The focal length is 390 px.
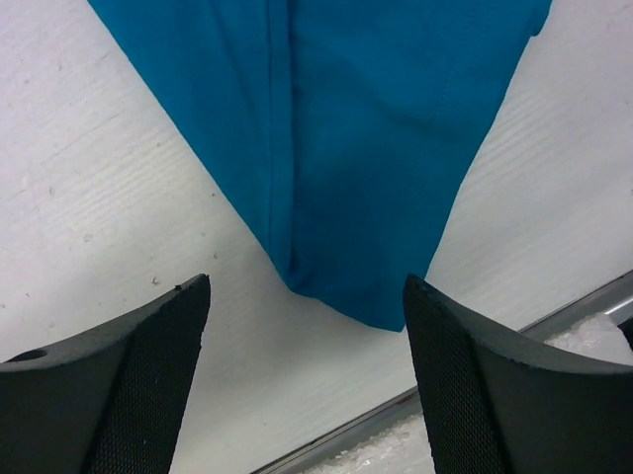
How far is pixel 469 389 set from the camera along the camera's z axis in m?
0.08

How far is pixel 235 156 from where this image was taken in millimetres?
163

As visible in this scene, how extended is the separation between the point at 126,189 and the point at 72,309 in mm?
66

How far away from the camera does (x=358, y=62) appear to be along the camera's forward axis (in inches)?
6.05

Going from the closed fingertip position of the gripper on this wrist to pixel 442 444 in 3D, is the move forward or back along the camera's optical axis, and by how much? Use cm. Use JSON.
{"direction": "back", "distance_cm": 5.0}

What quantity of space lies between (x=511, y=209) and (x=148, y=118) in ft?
0.53

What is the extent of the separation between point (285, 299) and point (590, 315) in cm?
14.6

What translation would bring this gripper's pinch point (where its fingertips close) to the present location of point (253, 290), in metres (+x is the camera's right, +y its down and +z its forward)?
(-0.024, -0.001, 0.032)

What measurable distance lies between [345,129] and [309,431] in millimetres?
152

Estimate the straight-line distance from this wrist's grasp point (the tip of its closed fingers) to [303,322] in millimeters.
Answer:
39

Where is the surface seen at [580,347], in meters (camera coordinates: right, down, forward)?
(0.123, 0.051, 0.182)

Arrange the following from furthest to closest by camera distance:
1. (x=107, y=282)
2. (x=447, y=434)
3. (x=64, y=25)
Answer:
(x=107, y=282)
(x=64, y=25)
(x=447, y=434)

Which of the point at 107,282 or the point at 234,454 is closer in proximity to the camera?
the point at 107,282

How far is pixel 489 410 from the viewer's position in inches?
2.84

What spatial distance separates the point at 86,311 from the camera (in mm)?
182

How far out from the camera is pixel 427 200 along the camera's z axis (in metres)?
0.17

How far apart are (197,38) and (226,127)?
36mm

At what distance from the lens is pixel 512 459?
0.07 metres

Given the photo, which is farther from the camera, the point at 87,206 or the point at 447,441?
the point at 87,206

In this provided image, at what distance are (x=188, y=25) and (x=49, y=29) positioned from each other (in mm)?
55

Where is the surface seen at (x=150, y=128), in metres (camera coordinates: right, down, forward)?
(-0.073, -0.047, 0.162)

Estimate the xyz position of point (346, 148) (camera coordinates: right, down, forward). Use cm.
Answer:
(1.0, -3.8, 16.2)

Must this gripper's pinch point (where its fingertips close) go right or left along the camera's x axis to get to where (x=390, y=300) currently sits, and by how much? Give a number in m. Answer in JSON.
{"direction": "right", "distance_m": 0.040}

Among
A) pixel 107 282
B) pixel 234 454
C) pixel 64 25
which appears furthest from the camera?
pixel 234 454

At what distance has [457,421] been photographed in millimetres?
88

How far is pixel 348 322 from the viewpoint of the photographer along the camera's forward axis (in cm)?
18.5

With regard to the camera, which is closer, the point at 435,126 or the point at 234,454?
the point at 435,126
